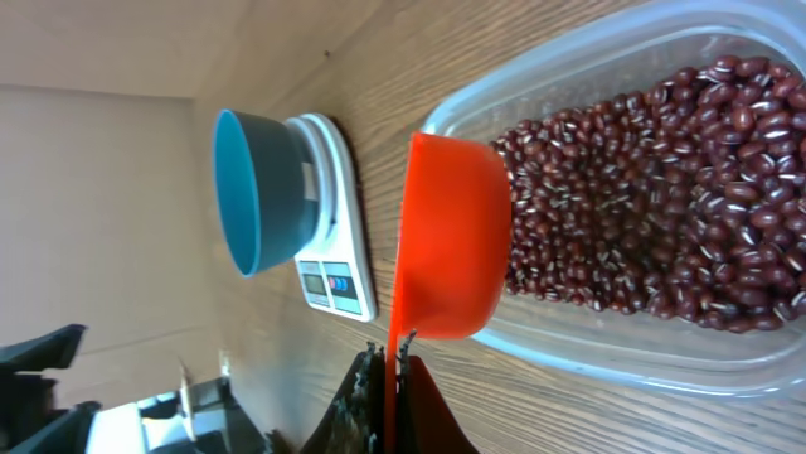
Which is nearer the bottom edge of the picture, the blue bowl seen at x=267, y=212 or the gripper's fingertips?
The gripper's fingertips
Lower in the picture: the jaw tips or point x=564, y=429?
Point x=564, y=429
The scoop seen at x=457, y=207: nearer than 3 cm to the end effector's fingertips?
No
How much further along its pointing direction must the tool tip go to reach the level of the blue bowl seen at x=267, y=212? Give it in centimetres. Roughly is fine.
25 cm
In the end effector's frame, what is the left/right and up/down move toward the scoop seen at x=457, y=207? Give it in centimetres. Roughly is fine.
Right 1 cm / up 3 cm
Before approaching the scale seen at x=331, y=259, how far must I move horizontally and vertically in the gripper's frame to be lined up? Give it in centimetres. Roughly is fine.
Left 7 cm / down 14 cm
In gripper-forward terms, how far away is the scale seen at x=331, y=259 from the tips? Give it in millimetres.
304 mm
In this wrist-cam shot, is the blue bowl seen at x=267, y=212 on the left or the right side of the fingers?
Left
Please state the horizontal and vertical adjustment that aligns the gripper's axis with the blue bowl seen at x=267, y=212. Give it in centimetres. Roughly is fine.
Left 11 cm / down 6 cm
